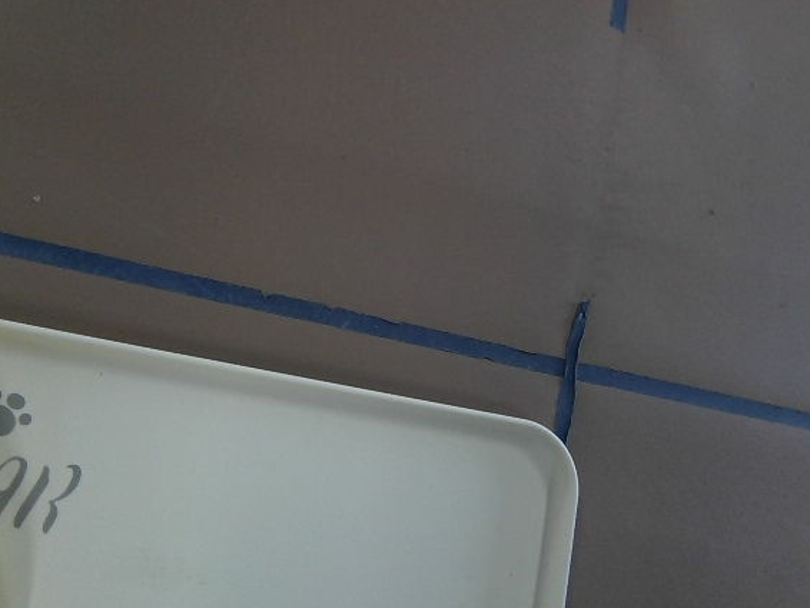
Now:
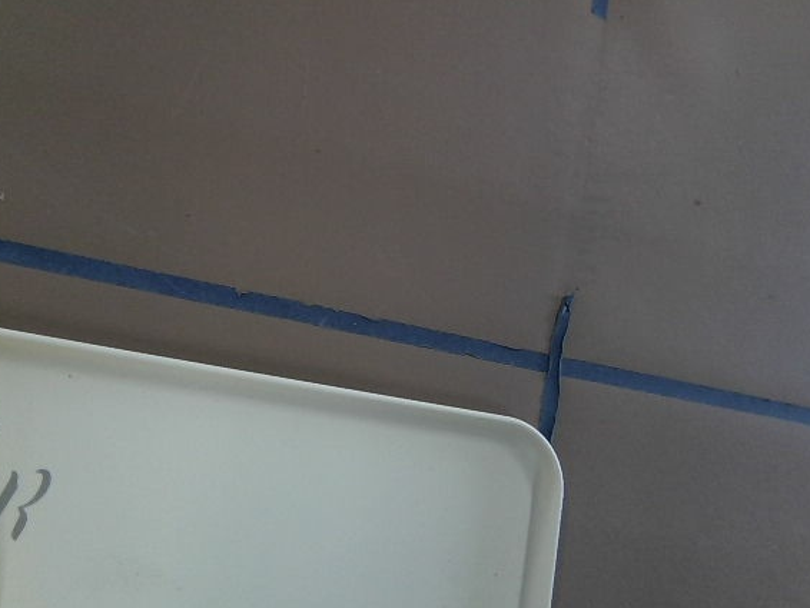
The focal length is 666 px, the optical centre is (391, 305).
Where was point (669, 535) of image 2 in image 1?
[680, 539]
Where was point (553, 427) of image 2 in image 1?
[568, 430]
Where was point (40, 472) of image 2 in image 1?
[71, 467]
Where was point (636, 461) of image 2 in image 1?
[649, 465]
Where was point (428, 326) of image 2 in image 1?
[448, 330]
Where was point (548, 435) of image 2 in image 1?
[564, 438]
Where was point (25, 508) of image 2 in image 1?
[55, 502]
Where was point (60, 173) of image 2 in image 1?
[93, 176]
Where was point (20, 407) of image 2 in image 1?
[53, 403]
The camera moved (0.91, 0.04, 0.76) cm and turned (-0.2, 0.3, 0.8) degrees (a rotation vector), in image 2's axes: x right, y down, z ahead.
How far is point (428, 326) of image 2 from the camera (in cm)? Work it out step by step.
Same point in image 1: (448, 330)
Lens distortion: small
With the camera's turn undone = (448, 330) rotated by (0.2, -0.3, -0.8) degrees = (445, 327)
Parallax in x = 445 - 428 = 17 px
Pixels from centre = 445 - 391 = 54 px
Depth = (focal length × move right - pixels from centre × move ahead) / parallax = (666 × 0.91 - 54 × 0.76) / 17 = (606.06 - 41.04) / 17 = 565.02 / 17 = 33.2 cm
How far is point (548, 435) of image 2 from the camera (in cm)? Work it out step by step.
Same point in image 1: (564, 438)
Lens distortion: small
With the camera's turn undone = (564, 438) rotated by (0.2, -0.3, -0.8) degrees = (562, 433)
Parallax in x = 562 - 548 = 14 px
Pixels from centre = 562 - 391 = 171 px
Depth = (focal length × move right - pixels from centre × move ahead) / parallax = (666 × 0.91 - 171 × 0.76) / 14 = (606.06 - 129.96) / 14 = 476.1 / 14 = 34.0 cm
